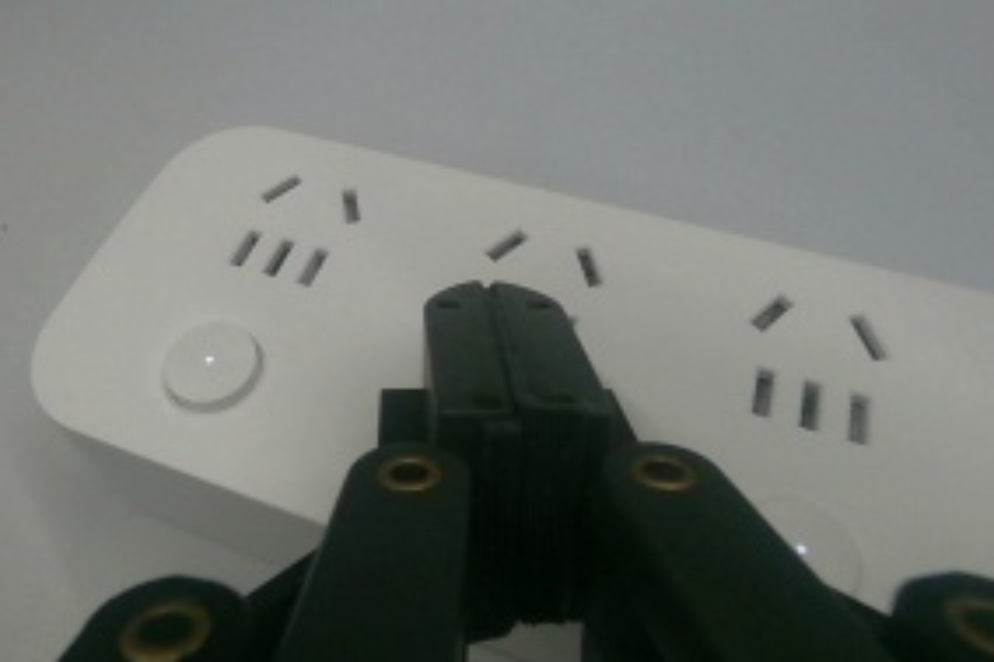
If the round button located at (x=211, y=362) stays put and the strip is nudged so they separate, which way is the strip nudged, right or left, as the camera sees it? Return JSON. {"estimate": "right"}
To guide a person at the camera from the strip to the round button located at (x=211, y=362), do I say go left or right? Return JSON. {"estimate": "left"}
